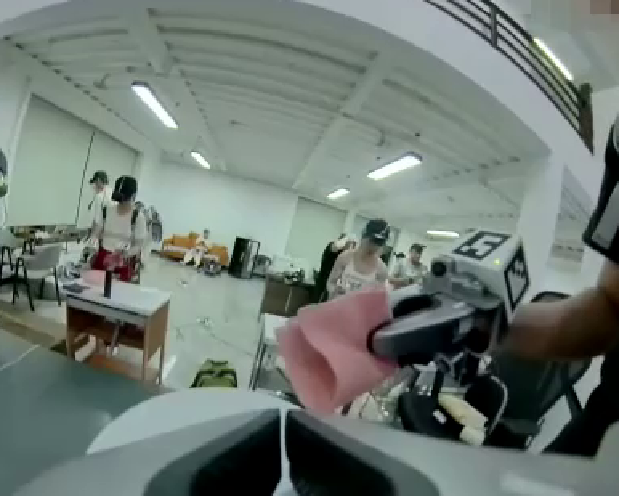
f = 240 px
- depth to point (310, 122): 323.4 centimeters
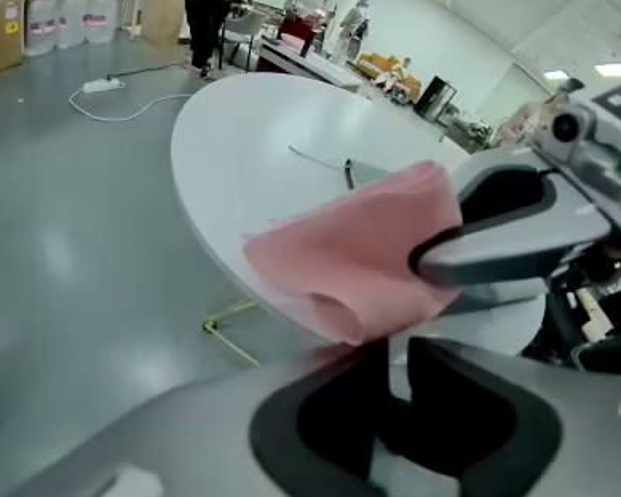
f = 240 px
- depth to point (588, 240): 6.3 centimeters
